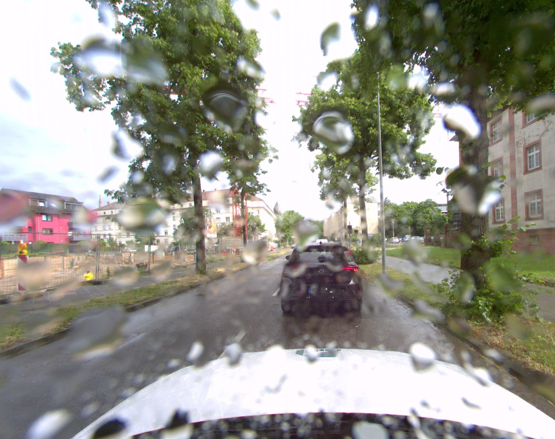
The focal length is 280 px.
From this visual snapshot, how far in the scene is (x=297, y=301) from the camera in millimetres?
5334

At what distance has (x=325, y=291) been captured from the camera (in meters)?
5.28

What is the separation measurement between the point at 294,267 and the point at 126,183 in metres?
9.35

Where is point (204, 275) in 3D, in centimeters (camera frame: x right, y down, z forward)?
(-325, 257, 1331)

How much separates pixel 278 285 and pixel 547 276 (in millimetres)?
7853

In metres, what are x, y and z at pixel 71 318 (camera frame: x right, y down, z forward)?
(-4.19, 2.05, 6.25)

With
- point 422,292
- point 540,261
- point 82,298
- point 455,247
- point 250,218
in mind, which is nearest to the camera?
point 455,247

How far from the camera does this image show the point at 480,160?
4688mm

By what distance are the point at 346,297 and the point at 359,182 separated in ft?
43.7

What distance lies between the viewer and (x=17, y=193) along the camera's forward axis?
214 feet

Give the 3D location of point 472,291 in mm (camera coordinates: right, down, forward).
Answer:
(3450, 1244, 4421)

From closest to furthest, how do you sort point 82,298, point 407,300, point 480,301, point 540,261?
point 480,301
point 407,300
point 82,298
point 540,261

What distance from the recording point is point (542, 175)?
54.7ft

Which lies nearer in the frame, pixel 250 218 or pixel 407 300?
pixel 407 300

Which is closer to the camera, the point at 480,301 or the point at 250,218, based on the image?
the point at 480,301

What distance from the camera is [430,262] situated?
47.6 ft

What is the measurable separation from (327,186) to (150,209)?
2178cm

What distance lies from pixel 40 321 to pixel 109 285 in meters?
5.48

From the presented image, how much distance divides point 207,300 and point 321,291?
9.53 metres

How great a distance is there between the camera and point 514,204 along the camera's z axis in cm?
1923

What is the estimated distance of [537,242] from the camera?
55.7ft

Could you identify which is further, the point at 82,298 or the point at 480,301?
the point at 82,298

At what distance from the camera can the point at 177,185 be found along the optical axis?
14.8 m
